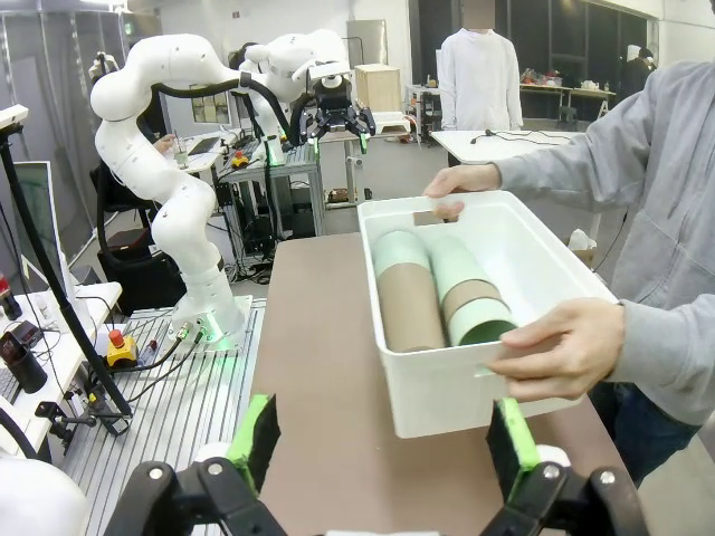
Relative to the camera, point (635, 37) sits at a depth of 391 cm.
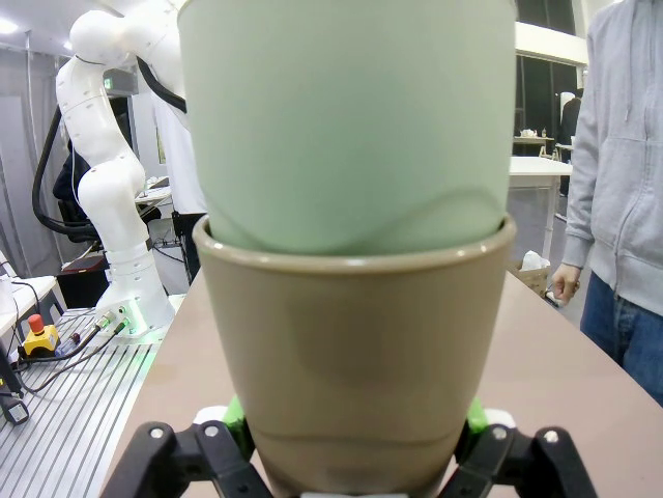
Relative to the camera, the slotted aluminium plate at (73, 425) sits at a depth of 58 cm.
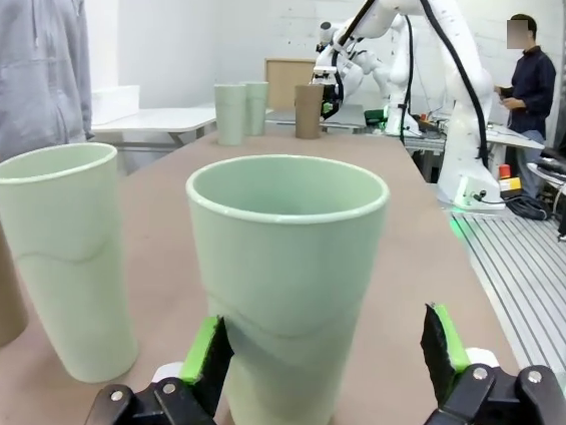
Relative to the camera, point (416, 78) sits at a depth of 323 cm.
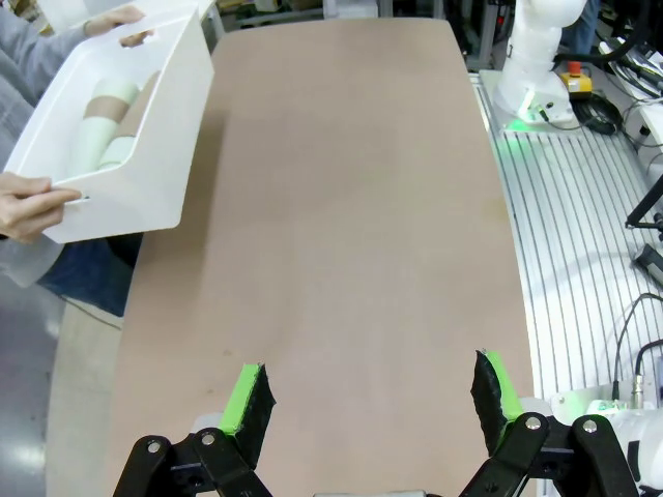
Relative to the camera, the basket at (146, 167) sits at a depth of 34 cm.
